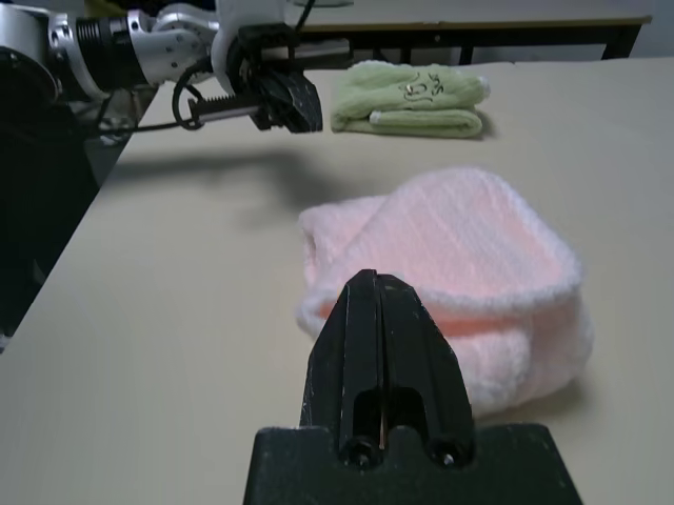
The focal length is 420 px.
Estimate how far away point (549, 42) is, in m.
1.115
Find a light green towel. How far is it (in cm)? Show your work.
Location: (384, 99)
Endpoints: (336, 95), (477, 104)
Size in pixels = sqrt((477 - 336)^2 + (104 - 95)^2) = 141 px
Real size: about 16.4 cm
Distance = focal length * real size / size in pixels = 420 * 16.4 / 141 = 48.9 cm
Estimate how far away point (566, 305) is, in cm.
17.5
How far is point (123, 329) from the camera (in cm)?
23.1
